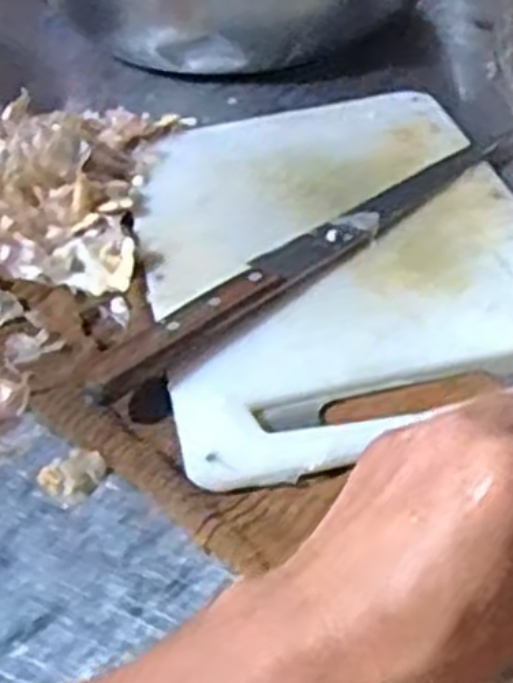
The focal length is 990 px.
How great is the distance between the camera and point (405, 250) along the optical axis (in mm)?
595

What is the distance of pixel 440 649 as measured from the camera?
0.31 metres

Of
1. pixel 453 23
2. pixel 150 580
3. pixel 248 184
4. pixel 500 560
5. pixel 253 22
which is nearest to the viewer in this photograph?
pixel 500 560

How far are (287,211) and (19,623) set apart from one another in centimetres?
31.1

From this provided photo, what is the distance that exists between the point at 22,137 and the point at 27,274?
100 millimetres

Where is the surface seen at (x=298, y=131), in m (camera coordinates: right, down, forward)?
(0.031, -0.156, 0.729)

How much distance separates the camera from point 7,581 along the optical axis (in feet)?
1.52

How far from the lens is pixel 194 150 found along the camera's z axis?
0.71 meters

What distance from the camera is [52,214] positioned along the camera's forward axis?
2.083 feet

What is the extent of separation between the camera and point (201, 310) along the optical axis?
21.59 inches

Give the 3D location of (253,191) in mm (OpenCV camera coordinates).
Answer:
(-2, -102, 665)

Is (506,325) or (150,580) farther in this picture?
(506,325)

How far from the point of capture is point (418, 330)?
546 millimetres

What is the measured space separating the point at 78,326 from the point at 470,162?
286 millimetres

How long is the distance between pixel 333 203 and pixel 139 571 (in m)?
0.28

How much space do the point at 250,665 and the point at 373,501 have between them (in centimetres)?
6.6

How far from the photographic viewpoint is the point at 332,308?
0.56 m

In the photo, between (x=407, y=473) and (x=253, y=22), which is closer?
(x=407, y=473)

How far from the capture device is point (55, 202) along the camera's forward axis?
0.64 meters

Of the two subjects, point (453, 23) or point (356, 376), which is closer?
point (356, 376)

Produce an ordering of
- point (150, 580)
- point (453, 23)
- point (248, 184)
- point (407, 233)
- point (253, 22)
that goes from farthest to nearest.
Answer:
1. point (453, 23)
2. point (253, 22)
3. point (248, 184)
4. point (407, 233)
5. point (150, 580)

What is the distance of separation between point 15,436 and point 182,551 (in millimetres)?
125

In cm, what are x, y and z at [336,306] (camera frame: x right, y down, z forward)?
(4.5, -2.0, 56.1)
